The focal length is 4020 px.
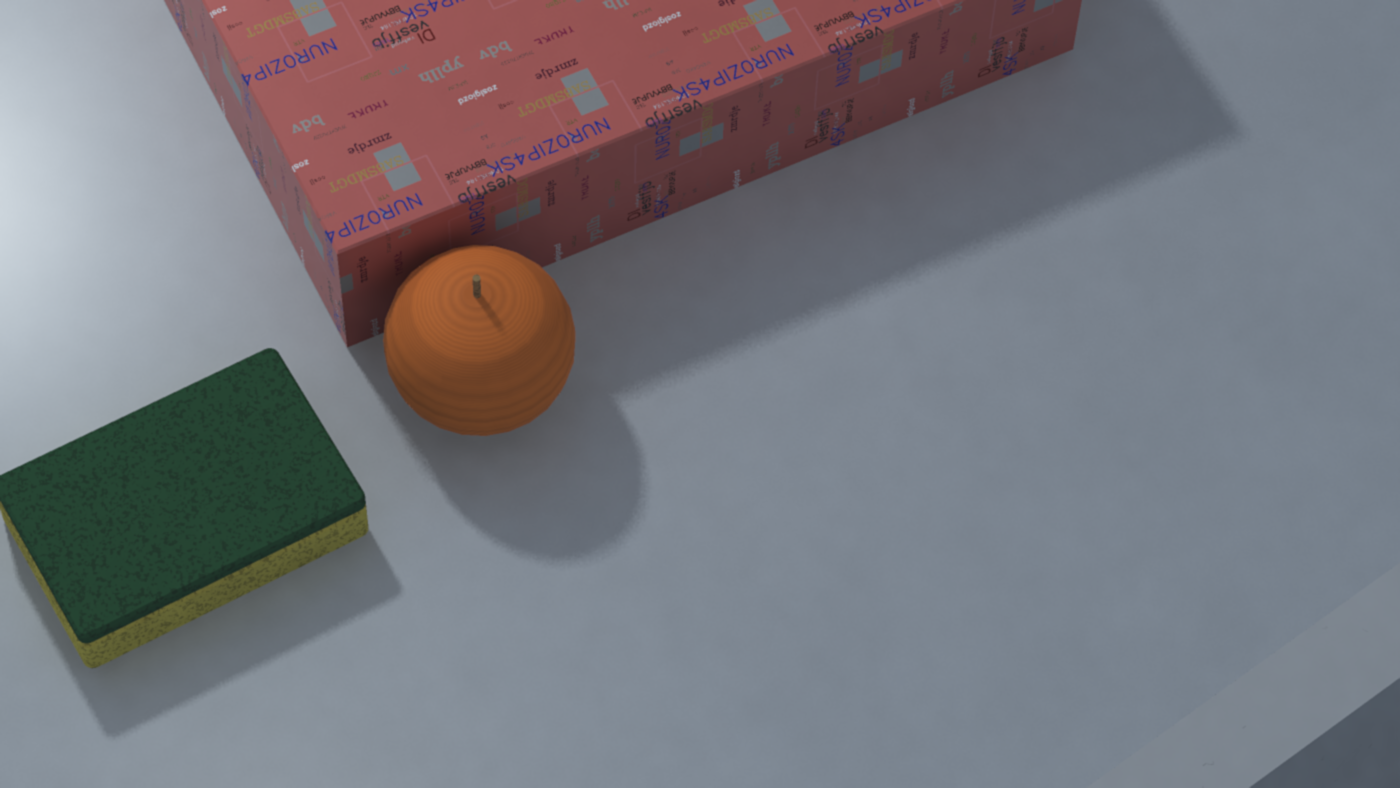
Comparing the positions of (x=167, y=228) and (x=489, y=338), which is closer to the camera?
(x=489, y=338)

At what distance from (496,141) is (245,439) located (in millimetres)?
124

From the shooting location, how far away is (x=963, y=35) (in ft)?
4.36

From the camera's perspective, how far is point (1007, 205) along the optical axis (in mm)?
1341

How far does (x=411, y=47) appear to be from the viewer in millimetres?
1296

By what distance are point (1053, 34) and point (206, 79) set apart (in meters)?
0.29

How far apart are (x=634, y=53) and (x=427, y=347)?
0.404 feet

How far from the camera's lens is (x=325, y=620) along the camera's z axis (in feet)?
4.13

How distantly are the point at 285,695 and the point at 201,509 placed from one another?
0.208 feet

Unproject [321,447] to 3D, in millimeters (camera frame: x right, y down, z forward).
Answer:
(-119, 17, 1262)

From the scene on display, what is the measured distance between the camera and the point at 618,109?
128.6 cm

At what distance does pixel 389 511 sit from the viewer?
4.194 feet

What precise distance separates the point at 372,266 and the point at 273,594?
10.8cm

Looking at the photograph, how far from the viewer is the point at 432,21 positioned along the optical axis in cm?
130.1

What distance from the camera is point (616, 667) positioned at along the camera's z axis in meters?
1.25

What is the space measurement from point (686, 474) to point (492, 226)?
0.331 ft

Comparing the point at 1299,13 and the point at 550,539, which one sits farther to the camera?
the point at 1299,13

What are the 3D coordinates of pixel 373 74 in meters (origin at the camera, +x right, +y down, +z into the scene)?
(-0.105, -0.103, 1.290)

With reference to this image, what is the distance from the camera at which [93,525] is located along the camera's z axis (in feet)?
4.09

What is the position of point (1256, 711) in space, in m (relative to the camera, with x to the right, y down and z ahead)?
(0.115, 0.066, 0.831)
